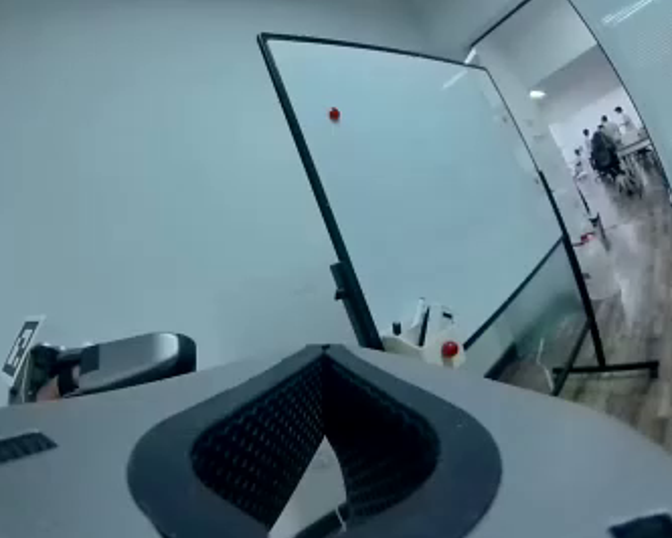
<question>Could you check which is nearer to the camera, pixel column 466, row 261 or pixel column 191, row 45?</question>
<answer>pixel column 466, row 261</answer>
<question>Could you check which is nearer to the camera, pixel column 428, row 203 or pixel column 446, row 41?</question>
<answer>pixel column 428, row 203</answer>
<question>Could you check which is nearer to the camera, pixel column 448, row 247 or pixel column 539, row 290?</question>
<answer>pixel column 448, row 247</answer>
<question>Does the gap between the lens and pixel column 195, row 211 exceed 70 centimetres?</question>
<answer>yes</answer>
